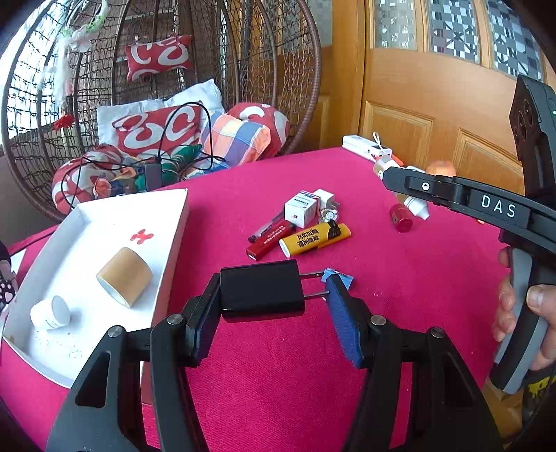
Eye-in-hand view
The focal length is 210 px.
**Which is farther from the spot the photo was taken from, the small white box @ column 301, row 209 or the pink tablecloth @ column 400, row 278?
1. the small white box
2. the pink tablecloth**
1. the small white box

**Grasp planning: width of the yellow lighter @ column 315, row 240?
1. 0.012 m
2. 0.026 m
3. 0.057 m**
2. 0.026 m

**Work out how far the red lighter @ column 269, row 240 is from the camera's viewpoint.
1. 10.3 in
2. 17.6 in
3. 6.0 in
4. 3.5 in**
1. 10.3 in

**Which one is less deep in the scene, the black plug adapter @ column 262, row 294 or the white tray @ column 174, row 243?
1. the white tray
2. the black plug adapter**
2. the black plug adapter

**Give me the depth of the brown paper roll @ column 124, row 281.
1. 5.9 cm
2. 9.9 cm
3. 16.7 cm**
3. 16.7 cm

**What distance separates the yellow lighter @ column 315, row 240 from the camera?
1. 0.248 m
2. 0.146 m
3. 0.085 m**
1. 0.248 m

